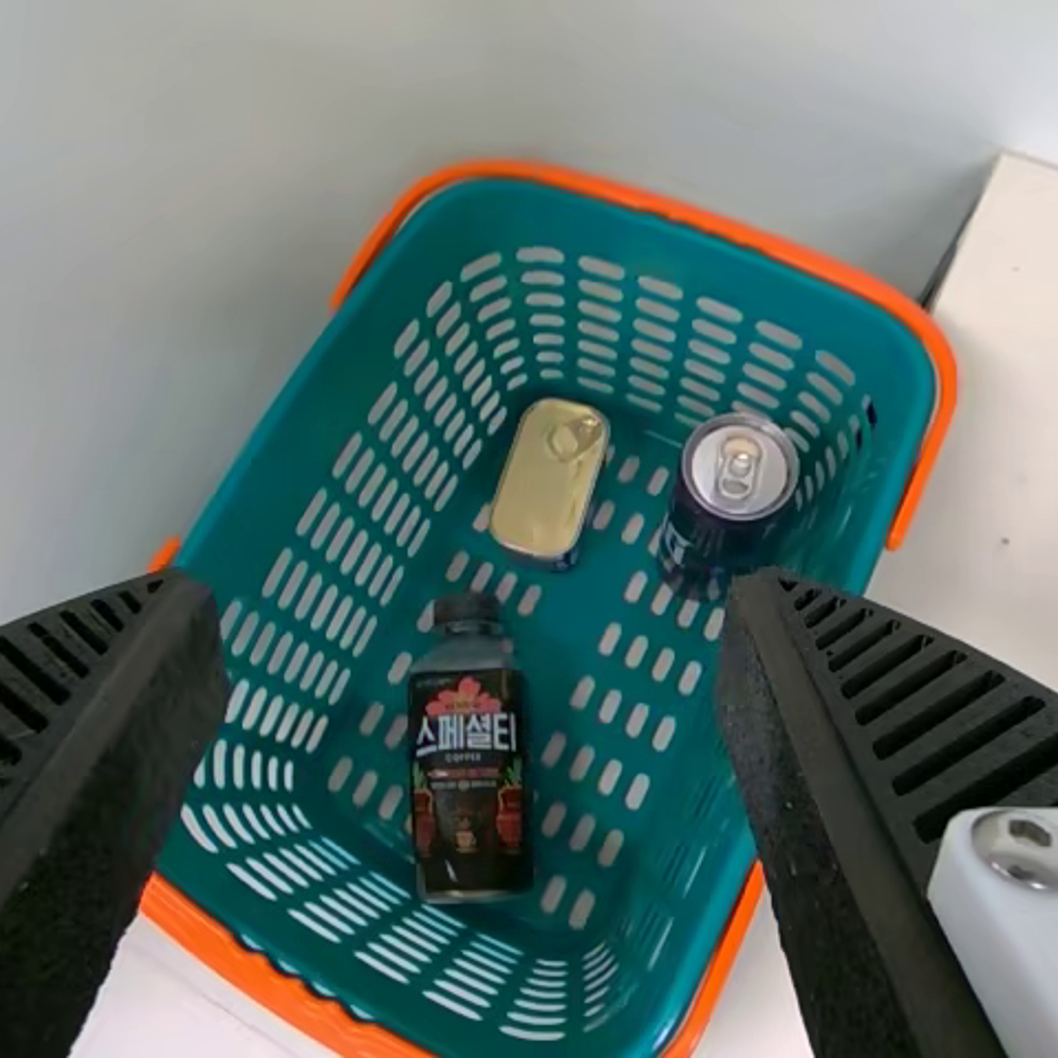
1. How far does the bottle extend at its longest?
It's 0.162 m long.
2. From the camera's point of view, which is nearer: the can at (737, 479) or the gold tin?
The can, it seems.
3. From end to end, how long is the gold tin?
0.106 m, roughly.
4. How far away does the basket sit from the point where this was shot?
About 0.494 m.
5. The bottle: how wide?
My estimate is 0.060 m.
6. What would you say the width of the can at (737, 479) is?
My estimate is 0.049 m.
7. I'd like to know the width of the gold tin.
It measures about 0.055 m.
